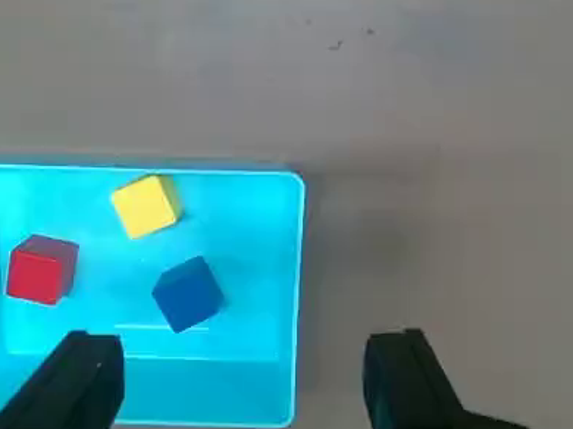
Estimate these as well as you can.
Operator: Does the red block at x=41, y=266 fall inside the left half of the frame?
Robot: yes
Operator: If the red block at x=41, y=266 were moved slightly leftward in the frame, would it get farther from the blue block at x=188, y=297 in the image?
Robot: yes
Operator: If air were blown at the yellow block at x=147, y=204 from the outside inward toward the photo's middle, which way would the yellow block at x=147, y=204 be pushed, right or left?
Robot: right
